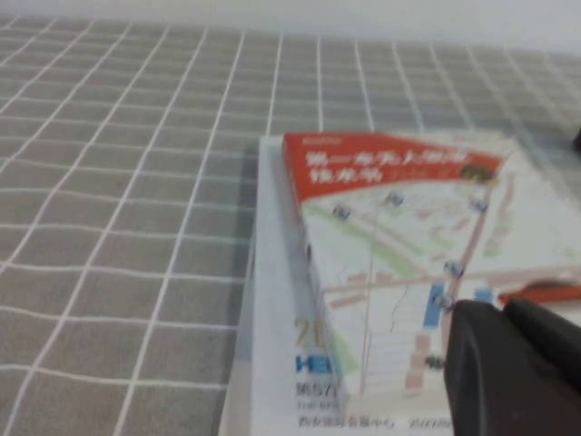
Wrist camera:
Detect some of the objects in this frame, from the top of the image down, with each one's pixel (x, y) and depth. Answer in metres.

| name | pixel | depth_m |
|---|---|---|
| red and white book | [397, 230] | 0.330 |
| white magazine | [293, 388] | 0.260 |

